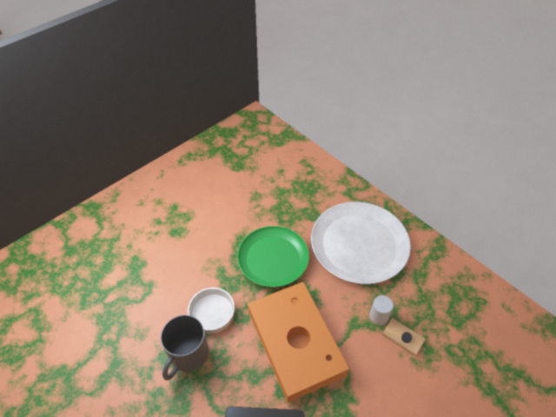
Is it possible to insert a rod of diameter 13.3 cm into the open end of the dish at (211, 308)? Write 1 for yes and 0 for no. 0
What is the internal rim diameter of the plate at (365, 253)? ~21.8 cm
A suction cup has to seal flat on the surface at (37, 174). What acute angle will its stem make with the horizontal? ~0°
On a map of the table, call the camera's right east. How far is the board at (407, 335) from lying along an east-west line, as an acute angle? ~37°
